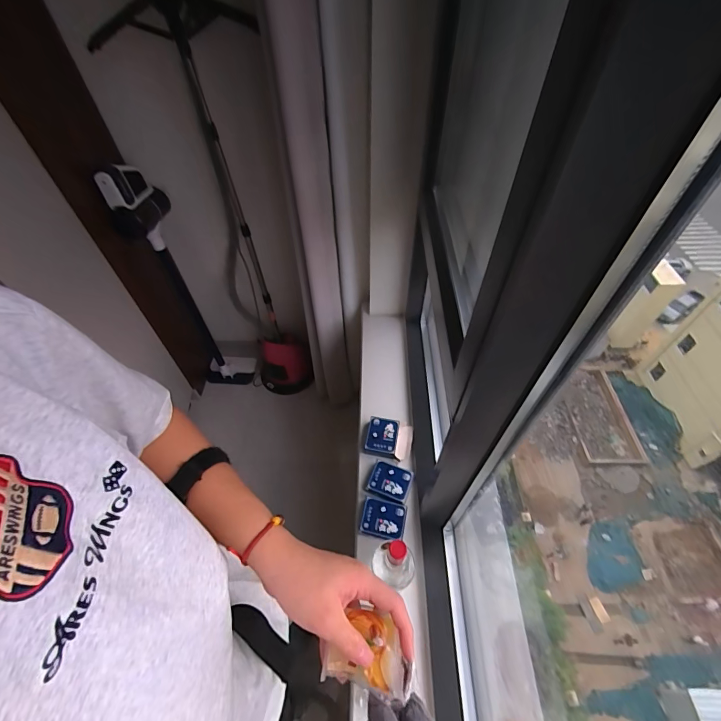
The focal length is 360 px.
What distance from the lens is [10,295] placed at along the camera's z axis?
0.717 ft

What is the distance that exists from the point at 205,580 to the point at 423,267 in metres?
1.076

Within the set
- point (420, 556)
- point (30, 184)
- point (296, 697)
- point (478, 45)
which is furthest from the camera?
point (296, 697)

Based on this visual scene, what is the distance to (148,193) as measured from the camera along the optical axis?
1.197 m

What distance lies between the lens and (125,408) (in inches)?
12.26

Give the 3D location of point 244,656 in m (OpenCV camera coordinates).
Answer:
(-0.124, 0.315, 0.385)

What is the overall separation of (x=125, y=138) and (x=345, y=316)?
36.49 inches

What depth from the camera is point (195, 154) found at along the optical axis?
42.69 inches

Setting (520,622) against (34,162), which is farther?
(34,162)

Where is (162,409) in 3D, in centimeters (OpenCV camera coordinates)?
(-20.7, 5.2, 37.8)

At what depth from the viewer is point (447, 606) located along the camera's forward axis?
2.636 feet

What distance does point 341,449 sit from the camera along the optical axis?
1.737 metres

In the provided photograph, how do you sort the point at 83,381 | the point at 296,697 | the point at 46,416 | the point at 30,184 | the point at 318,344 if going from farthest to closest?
the point at 318,344 → the point at 296,697 → the point at 30,184 → the point at 83,381 → the point at 46,416

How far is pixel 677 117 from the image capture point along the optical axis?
19.7 centimetres

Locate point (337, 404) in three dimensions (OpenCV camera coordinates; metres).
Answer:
(-0.108, 0.207, 1.718)

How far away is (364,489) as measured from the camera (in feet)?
3.018

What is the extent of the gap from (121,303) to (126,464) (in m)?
1.190

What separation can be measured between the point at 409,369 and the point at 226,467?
0.990 metres

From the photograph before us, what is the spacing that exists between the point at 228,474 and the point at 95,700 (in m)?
0.191

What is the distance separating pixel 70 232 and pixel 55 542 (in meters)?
1.197

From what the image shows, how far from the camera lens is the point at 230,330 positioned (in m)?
1.742

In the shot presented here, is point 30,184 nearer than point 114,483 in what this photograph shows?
No

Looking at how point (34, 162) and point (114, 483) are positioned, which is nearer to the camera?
point (114, 483)
